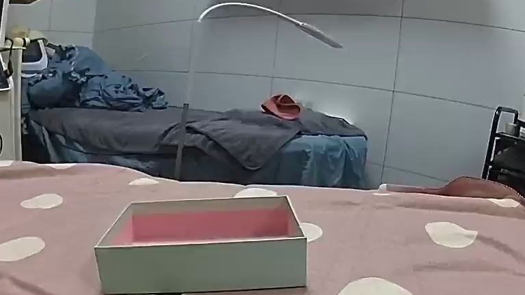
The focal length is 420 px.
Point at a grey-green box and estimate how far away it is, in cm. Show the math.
Position in the image: (241, 263)
Edge pixels: (95, 249), (306, 241)
Span in pixels = sqrt((306 - 95)^2 + (249 - 241)^2) = 211 px
Actual span ≈ 19.6 cm
Depth = focal length * actual span / span in pixels = 420 * 19.6 / 211 = 39.0 cm
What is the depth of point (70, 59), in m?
1.883
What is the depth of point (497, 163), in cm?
91.9
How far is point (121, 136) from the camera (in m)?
1.418
